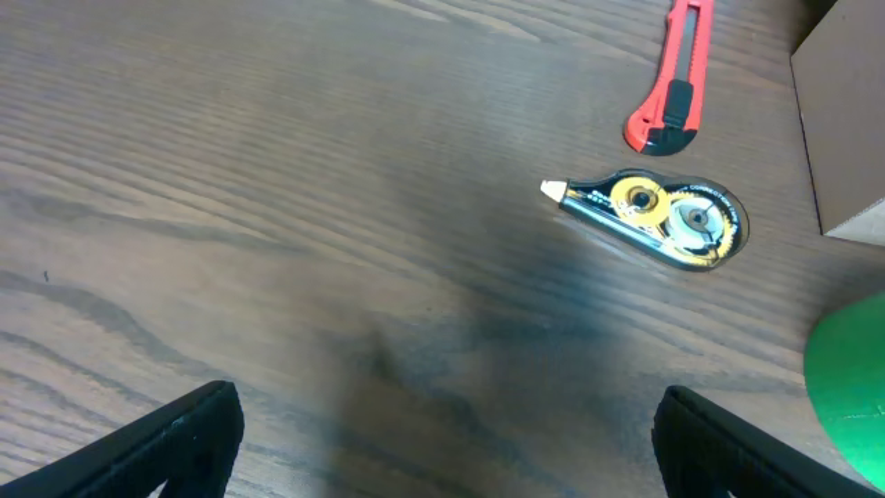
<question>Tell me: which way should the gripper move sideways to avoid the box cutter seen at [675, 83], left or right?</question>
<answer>left</answer>
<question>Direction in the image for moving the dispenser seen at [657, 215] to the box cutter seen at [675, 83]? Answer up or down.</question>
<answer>up</answer>
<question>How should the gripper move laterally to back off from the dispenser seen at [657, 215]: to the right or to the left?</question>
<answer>left</answer>
